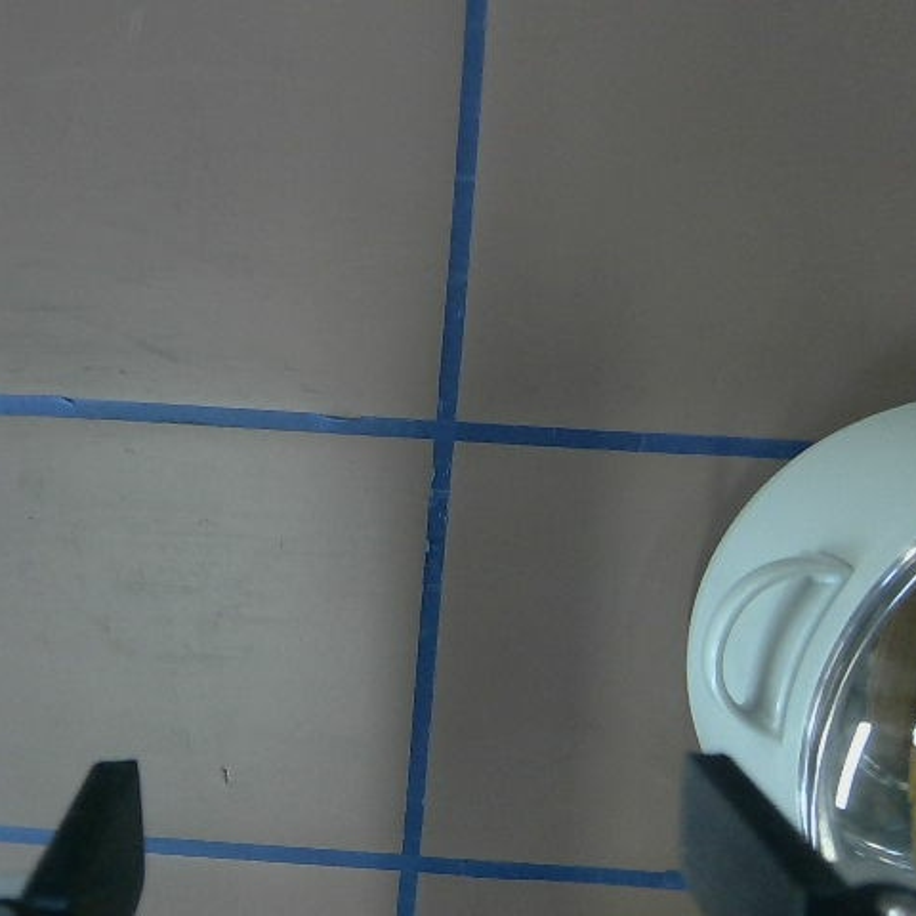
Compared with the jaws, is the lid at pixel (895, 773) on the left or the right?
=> Right.
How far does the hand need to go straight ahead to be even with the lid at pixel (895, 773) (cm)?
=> 20.6 cm.
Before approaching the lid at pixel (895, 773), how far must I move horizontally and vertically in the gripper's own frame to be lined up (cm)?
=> Right 22.7 cm and down 9.9 cm.
